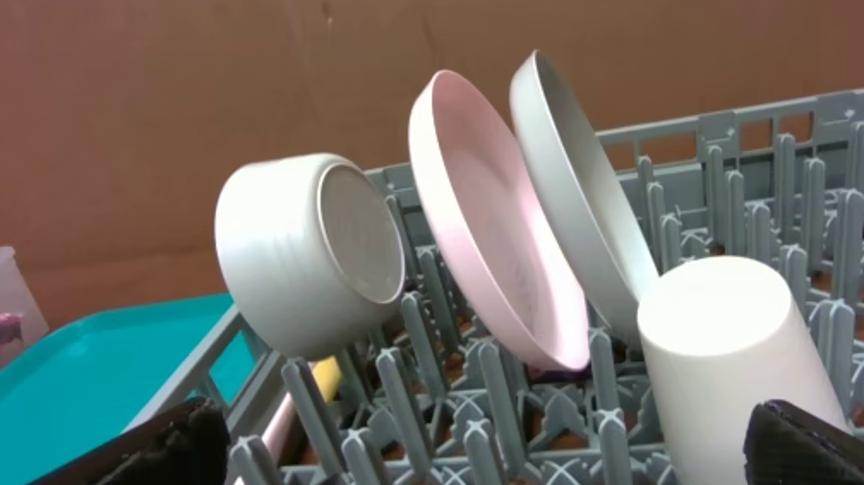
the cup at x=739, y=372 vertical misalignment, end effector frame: Down: 5 centimetres.
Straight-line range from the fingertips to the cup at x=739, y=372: 13 centimetres.
